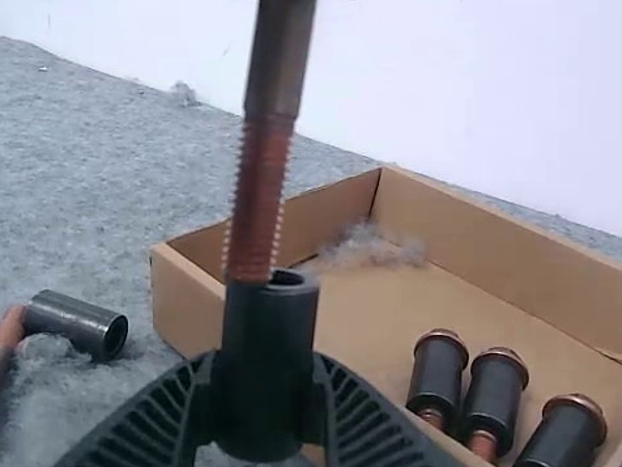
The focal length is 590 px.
<question>Depth reading at point <303, 141>?</question>
<answer>Point <303, 141> is at a depth of 53.2 centimeters.</answer>
<question>What's the z-distance of the box seen at <546, 274> from the camera?</question>
<answer>Measured from the camera, the box seen at <546, 274> is 31.4 centimeters away.</answer>
<question>Camera distance of the loose black sleeve seen at <77, 325>?</question>
<answer>The loose black sleeve seen at <77, 325> is at a depth of 23.6 centimeters.</answer>
<question>Does point <559, 114> fall at a range of less than 30 centimeters from the camera? True or false?</question>
<answer>False</answer>
<question>Would you say point <458, 416> lies more than 10 centimeters from where the camera is? True or false?</question>
<answer>True</answer>
<question>From where the camera stands, is point <427, 285> or point <230, 50> closer?</question>
<answer>Point <427, 285> and point <230, 50> differ in depth, and the closer of them is point <427, 285>.</answer>
<question>the depth at point <247, 376>?</question>
<answer>Relative to the camera, point <247, 376> sits at a depth of 11.4 centimeters.</answer>
<question>Work out how far point <175, 344> is from the camera's viewpoint.</question>
<answer>The camera sees point <175, 344> at a depth of 24.8 centimeters.</answer>
